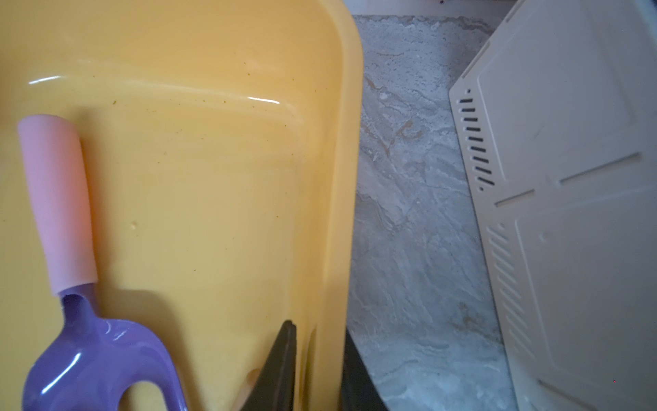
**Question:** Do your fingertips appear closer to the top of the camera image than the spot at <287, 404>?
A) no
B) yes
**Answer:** B

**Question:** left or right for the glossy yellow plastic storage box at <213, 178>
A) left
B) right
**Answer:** A

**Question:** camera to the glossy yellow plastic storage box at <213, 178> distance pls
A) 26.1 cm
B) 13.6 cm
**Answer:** B

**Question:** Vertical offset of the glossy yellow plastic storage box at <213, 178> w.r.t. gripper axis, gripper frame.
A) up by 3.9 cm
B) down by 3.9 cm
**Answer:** A

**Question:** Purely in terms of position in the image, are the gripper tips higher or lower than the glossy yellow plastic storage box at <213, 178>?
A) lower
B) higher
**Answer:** A

